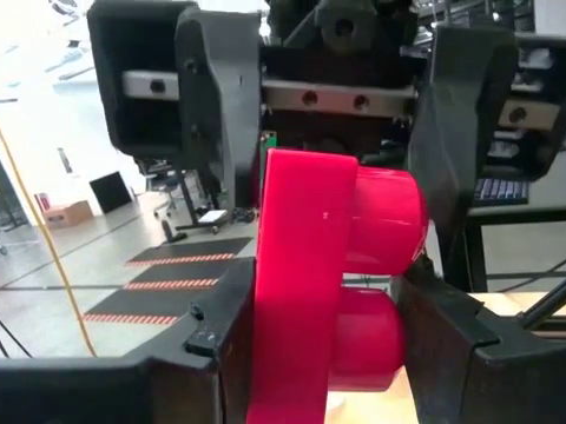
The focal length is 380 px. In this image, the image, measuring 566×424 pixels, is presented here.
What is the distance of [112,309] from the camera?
10.906 feet

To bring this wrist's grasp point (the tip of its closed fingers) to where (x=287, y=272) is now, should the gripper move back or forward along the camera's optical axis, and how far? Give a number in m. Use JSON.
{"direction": "back", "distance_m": 0.023}

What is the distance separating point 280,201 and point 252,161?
20 mm

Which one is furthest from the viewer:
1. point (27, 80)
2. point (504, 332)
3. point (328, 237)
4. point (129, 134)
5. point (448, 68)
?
point (27, 80)

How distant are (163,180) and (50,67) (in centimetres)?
200.0

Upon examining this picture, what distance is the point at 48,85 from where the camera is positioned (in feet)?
16.211

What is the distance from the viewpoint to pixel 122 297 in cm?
352.0

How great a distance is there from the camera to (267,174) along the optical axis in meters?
0.084

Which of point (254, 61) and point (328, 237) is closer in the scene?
point (328, 237)

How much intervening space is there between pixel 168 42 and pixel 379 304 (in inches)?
5.01

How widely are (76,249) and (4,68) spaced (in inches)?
93.34

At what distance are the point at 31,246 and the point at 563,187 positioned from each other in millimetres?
5737

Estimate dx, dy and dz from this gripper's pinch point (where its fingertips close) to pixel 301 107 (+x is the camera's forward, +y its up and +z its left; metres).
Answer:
(0.049, 0.063, 0.004)

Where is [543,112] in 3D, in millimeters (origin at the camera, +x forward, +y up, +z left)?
(150, 40, -104)

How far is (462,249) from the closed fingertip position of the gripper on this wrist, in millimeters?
1181

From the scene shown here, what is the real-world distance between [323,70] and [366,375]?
11.6cm

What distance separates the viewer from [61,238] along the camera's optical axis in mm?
5208

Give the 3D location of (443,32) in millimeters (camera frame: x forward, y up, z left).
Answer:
(131, 62, -55)

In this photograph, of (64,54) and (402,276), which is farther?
(64,54)

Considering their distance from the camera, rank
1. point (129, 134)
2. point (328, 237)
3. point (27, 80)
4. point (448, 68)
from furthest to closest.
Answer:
point (27, 80)
point (129, 134)
point (448, 68)
point (328, 237)

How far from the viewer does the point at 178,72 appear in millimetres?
147

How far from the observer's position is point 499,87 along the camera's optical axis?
13.4cm

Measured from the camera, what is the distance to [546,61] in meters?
0.150

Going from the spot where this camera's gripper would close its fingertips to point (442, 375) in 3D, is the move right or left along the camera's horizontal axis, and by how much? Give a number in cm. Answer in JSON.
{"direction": "right", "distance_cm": 2.0}

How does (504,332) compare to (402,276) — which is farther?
(402,276)

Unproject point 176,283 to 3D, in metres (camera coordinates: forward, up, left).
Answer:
(3.513, -0.656, 0.978)

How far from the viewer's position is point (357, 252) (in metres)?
0.090
